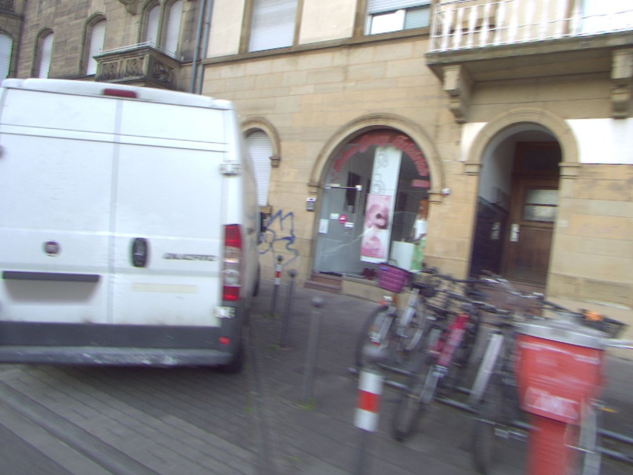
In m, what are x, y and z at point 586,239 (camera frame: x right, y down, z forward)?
(4.34, 0.03, 7.04)

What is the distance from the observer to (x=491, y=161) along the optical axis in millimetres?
8804

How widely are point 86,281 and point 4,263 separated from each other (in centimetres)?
61

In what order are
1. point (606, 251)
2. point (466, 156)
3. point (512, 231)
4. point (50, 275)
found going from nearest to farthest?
point (50, 275), point (606, 251), point (466, 156), point (512, 231)

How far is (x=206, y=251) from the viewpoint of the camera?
145 inches

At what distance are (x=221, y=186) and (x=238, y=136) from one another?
16.4 inches

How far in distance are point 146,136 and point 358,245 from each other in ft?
29.1

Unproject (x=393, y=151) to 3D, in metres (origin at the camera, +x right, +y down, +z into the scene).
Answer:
(1.65, -1.77, 9.60)

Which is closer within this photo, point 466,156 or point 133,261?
point 133,261

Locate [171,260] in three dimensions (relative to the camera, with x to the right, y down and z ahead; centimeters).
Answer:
(-114, 17, 363)

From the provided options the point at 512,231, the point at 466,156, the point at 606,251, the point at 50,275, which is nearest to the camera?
the point at 50,275

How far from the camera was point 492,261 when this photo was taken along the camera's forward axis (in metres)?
10.4

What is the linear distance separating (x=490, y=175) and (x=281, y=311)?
4837mm

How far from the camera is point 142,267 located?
3.57m

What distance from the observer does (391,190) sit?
376 inches

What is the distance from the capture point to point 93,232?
3.61 m

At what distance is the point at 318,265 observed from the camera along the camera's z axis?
10601mm

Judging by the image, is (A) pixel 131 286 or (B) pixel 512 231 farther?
(B) pixel 512 231

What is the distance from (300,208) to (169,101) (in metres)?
6.76

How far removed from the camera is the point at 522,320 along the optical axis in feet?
12.3

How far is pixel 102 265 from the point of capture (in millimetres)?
3615

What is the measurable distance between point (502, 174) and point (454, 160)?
1.90 meters
